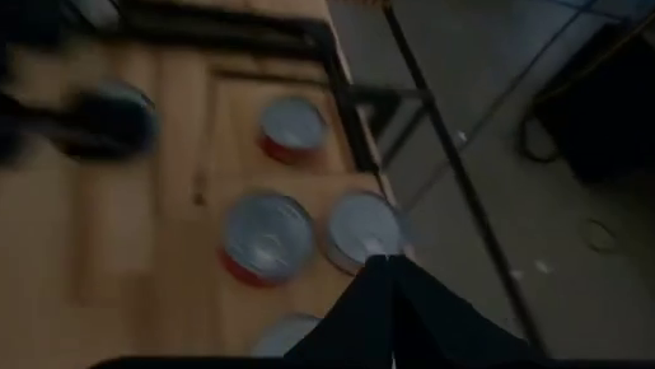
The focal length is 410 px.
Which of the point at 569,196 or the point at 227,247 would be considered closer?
the point at 227,247

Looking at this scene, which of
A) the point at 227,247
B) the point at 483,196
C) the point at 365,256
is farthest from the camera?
the point at 483,196

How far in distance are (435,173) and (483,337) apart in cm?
179.7

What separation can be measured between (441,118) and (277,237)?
179.6cm

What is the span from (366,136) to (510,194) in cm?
154.7

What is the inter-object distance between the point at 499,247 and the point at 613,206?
0.901 m

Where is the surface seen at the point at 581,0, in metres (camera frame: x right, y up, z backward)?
(2.149, 1.552, -3.434)

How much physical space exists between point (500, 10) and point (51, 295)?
3.213m

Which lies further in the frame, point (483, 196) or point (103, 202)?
point (483, 196)

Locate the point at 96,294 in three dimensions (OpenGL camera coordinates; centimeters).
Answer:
(-20.3, -9.7, -36.8)

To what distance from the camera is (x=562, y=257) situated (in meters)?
1.765

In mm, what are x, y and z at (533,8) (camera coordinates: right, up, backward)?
(1573, 1343, -3125)

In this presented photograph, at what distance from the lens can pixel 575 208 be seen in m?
1.978

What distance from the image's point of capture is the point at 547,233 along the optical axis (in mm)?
1820

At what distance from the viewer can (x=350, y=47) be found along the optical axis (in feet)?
6.907

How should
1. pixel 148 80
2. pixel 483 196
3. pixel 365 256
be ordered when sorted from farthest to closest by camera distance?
1. pixel 483 196
2. pixel 148 80
3. pixel 365 256

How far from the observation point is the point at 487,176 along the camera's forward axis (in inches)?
75.04

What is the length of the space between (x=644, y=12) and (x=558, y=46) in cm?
86.7

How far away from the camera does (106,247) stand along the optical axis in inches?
15.47

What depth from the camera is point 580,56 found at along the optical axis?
2.157 metres

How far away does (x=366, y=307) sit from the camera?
7.4cm

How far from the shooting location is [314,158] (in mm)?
527

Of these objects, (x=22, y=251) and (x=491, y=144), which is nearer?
(x=22, y=251)
